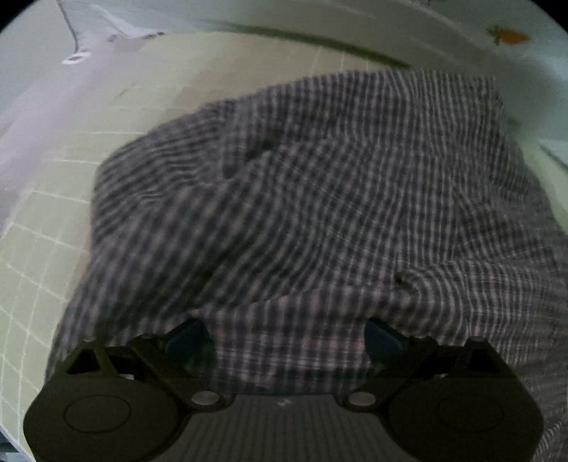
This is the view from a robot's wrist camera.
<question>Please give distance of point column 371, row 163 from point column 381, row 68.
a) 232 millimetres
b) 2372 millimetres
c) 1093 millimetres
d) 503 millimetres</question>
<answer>a</answer>
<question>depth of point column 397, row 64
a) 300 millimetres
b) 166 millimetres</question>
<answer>a</answer>
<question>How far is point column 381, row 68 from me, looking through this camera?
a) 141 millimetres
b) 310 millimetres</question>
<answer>b</answer>
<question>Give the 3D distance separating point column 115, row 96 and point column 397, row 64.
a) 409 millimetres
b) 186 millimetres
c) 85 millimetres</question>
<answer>a</answer>
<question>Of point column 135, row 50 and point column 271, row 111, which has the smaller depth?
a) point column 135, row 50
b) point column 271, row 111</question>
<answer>b</answer>
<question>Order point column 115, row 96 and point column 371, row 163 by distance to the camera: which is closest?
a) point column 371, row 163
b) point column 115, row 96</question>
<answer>a</answer>
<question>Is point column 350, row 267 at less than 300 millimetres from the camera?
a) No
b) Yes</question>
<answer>b</answer>
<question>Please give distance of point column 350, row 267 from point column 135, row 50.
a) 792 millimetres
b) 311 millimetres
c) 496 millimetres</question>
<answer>c</answer>
